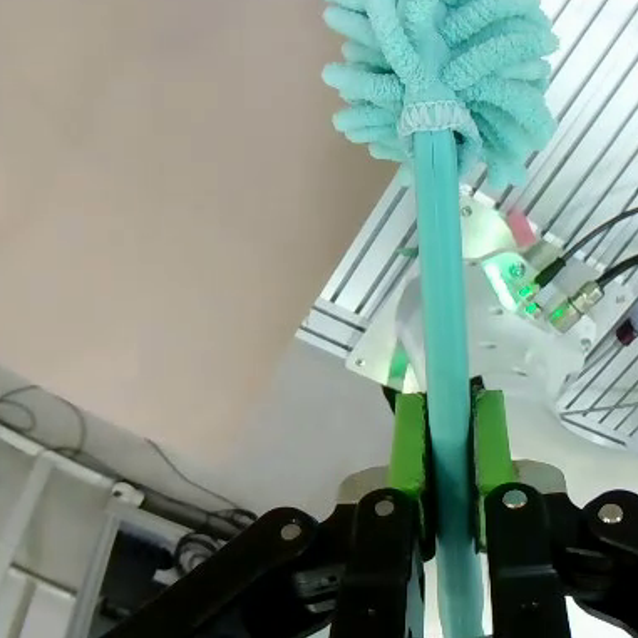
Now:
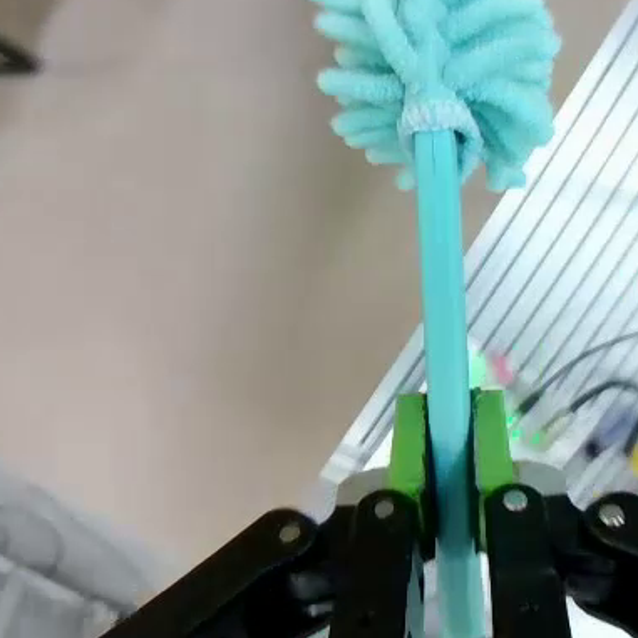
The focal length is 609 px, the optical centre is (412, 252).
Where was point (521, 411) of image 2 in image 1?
[542, 279]
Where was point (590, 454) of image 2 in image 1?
[623, 338]
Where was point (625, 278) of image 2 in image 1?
out of view
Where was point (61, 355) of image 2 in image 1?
[1, 210]
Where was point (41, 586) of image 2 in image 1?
[67, 468]
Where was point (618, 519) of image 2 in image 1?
on the gripper
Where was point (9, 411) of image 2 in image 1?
out of view
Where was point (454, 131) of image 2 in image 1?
moved
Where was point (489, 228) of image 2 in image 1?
hidden
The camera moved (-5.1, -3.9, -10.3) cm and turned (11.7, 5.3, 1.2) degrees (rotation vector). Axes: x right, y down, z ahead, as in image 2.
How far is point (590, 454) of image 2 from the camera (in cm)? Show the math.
In image 1: (623, 338)
Lens distortion: too large to triangulate
Depth by eye ≈ 75.4 cm
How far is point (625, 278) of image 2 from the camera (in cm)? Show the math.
In image 1: out of view, so can't triangulate
Depth by eye ≈ 70.9 cm
